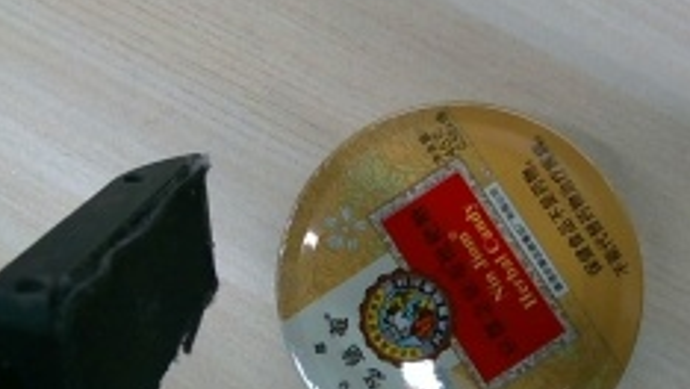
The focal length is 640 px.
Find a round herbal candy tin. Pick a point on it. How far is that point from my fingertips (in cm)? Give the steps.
Where the fingertips would meet: pixel (473, 196), depth ≈ 11.2 cm
Round herbal candy tin: pixel (461, 263), depth ≈ 12.4 cm
Forward = object depth − fingertip depth = 12.4 − 11.2 = 1.2 cm
Right of the fingertips ≈ -0.1 cm
Down from the fingertips ≈ 1.4 cm
Total distance = √(forward² + right² + down²) = √(1.2² + (-0.1)² + 1.4²) = 1.8 cm
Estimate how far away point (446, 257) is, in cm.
12.4
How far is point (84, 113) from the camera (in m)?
0.153
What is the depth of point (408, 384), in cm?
12.3
